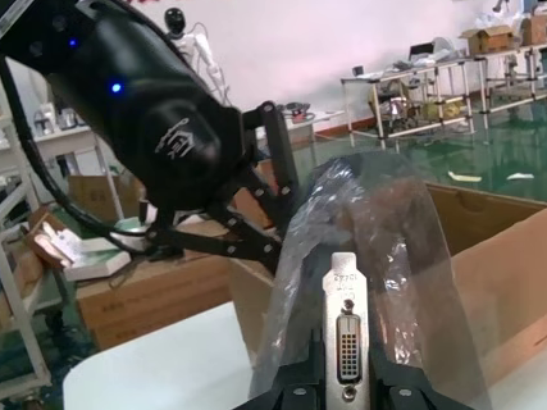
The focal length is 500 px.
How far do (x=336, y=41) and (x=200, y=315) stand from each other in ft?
17.200

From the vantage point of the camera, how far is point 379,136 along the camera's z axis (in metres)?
4.825

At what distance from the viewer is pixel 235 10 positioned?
5181mm

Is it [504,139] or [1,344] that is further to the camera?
[504,139]

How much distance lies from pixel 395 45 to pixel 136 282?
16.153ft

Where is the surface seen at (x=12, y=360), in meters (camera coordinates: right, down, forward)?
(-1.138, 0.678, 2.308)

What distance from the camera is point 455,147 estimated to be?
427.3 cm

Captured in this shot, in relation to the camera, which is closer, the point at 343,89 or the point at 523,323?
the point at 523,323

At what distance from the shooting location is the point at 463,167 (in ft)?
12.185

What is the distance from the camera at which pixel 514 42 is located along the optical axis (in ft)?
14.803

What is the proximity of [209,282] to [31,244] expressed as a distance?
0.734m

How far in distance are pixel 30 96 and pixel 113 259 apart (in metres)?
3.342

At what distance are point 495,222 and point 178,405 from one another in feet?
1.454

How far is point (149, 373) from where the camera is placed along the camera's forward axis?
27.16 inches

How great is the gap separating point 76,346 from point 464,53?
4140 millimetres

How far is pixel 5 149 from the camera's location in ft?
8.690

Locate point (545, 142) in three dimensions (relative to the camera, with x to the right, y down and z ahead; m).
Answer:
(2.188, -0.499, 3.857)

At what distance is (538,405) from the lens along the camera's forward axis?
1.596 feet

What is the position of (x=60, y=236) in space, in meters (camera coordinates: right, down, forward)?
(-0.860, 0.125, 2.111)

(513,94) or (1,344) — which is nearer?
(1,344)

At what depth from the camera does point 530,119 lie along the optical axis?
15.264 ft

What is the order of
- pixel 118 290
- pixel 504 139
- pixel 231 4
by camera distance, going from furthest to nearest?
pixel 231 4 > pixel 504 139 > pixel 118 290

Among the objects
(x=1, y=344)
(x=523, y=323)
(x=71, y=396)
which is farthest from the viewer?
(x=1, y=344)
